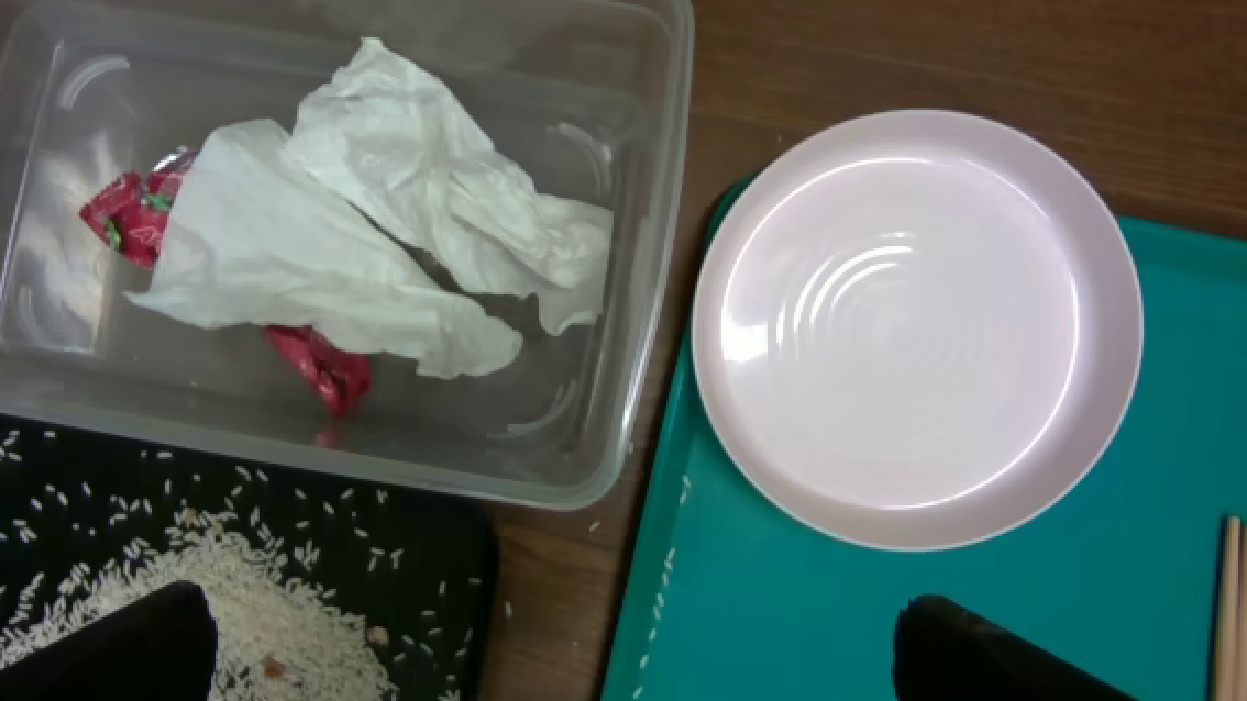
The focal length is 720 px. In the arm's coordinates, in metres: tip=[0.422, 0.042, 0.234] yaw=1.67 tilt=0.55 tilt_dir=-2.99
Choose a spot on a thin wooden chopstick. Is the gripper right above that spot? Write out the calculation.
Thin wooden chopstick: at (1223, 658)
Going straight down, the gripper lands at: (567, 514)
Error right in the image ~ 0.286 m
Error up in the image ~ -0.069 m
Image right, in the arm's axes = (cos(yaw), sin(yaw)) = (cos(1.67), sin(1.67)) = (-0.099, 0.995)
Image up, in the arm's axes = (-sin(yaw), cos(yaw)) = (-0.995, -0.099)
Move = error right * image right + error up * image up = 0.286 * (-0.099, 0.995) + (-0.069) * (-0.995, -0.099) = (0.040, 0.291) m
Target = tip + move = (0.422, 0.042) + (0.040, 0.291) = (0.462, 0.333) m
Length of the move = sqrt(0.040**2 + 0.291**2) = 0.294 m
Lined up (within 0.02 m)? 0.294 >= 0.02, so no
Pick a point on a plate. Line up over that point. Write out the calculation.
Plate: at (920, 302)
Going straight down, the gripper lands at: (567, 514)
Error right in the image ~ 0.157 m
Error up in the image ~ 0.087 m
Image right, in the arm's axes = (cos(yaw), sin(yaw)) = (cos(1.67), sin(1.67)) = (-0.099, 0.995)
Image up, in the arm's axes = (-sin(yaw), cos(yaw)) = (-0.995, -0.099)
Move = error right * image right + error up * image up = 0.157 * (-0.099, 0.995) + 0.087 * (-0.995, -0.099) = (-0.102, 0.148) m
Target = tip + move = (0.422, 0.042) + (-0.102, 0.148) = (0.320, 0.190) m
Length of the move = sqrt((-0.102)**2 + 0.148**2) = 0.180 m
Already lined up (within 0.02 m)? 0.180 >= 0.02, so no
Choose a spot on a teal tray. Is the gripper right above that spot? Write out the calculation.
Teal tray: at (764, 684)
Going straight down, the gripper lands at: (567, 514)
Error right in the image ~ 0.088 m
Error up in the image ~ -0.086 m
Image right, in the arm's axes = (cos(yaw), sin(yaw)) = (cos(1.67), sin(1.67)) = (-0.099, 0.995)
Image up, in the arm's axes = (-sin(yaw), cos(yaw)) = (-0.995, -0.099)
Move = error right * image right + error up * image up = 0.088 * (-0.099, 0.995) + (-0.086) * (-0.995, -0.099) = (0.077, 0.096) m
Target = tip + move = (0.422, 0.042) + (0.077, 0.096) = (0.499, 0.138) m
Length of the move = sqrt(0.077**2 + 0.096**2) = 0.123 m
Lined up (within 0.02 m)? 0.123 >= 0.02, so no
